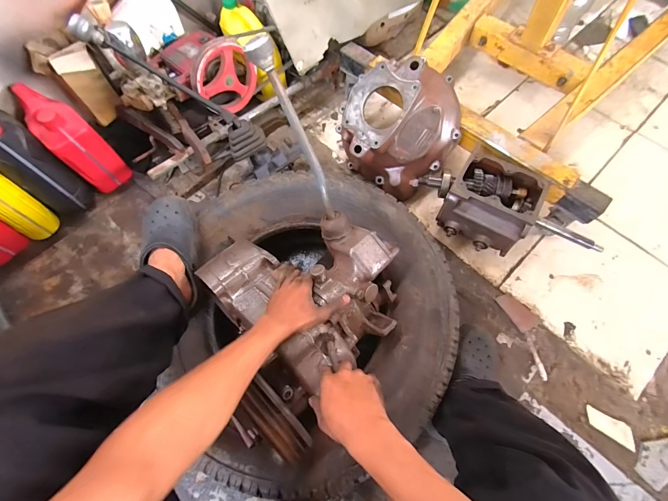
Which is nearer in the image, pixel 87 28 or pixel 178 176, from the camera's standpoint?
pixel 87 28

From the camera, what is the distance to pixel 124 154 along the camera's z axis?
1171 mm

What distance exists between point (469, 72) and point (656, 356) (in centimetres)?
106.2

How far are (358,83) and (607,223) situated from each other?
86.6 centimetres

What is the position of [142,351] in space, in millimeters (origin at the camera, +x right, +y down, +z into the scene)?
(-277, 146, 470)

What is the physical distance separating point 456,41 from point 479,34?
0.362ft

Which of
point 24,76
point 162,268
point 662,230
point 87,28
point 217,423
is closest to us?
point 217,423

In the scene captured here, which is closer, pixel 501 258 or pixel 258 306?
pixel 258 306

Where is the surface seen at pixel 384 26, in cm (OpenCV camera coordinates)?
(19.2, -84.6, 122.7)

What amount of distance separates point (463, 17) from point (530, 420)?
48.00 inches

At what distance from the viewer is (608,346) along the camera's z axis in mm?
839

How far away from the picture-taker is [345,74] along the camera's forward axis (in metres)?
1.147

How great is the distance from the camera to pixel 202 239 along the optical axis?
0.774 meters

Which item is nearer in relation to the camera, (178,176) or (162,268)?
(162,268)

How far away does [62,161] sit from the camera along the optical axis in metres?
0.848

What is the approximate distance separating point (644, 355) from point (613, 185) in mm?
515

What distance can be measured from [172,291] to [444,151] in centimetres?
77.3

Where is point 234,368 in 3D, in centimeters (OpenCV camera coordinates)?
(-12.1, 14.3, 39.3)

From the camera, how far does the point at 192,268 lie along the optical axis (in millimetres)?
683

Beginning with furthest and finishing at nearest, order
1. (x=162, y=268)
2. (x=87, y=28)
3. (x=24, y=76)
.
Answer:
(x=24, y=76), (x=87, y=28), (x=162, y=268)

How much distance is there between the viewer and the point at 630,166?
1053 mm

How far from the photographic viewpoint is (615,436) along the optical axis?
743mm

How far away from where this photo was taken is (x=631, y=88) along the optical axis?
1188mm
